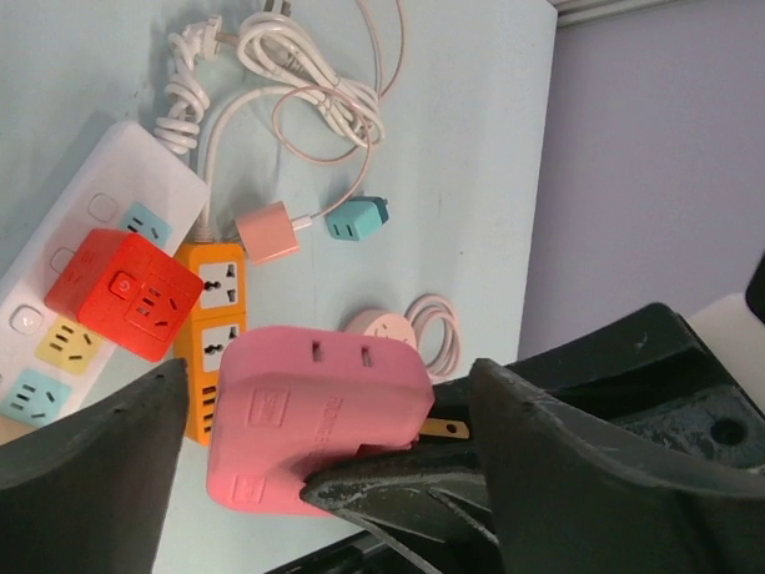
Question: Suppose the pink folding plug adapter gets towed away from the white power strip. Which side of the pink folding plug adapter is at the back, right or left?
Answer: left

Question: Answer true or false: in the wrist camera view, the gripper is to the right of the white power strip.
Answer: true

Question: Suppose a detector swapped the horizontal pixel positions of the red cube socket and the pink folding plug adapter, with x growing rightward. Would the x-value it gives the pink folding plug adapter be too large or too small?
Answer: too small

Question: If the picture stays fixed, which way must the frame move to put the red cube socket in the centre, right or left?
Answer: left

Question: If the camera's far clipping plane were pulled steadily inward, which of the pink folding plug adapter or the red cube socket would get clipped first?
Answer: the red cube socket

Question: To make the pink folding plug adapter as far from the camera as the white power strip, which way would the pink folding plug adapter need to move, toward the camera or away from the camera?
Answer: away from the camera

